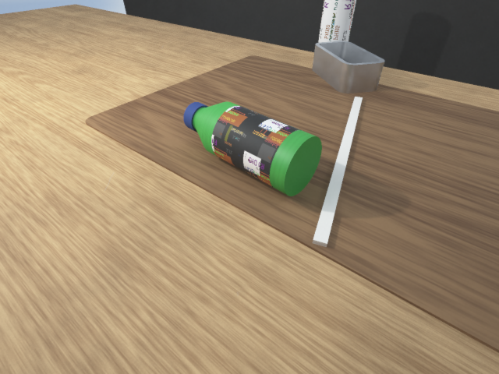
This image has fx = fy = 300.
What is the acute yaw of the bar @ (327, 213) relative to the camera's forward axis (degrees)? 21°
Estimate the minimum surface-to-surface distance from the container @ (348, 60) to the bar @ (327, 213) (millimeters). 20 millimetres
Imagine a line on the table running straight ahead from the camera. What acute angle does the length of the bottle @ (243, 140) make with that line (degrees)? 48°
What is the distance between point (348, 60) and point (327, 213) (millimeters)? 376 millimetres
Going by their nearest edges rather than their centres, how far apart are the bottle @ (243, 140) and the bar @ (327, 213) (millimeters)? 16 millimetres
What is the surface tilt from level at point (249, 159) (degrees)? 81°
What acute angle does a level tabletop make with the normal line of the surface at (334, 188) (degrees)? 90°
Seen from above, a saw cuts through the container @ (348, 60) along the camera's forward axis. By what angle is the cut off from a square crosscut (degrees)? 76°
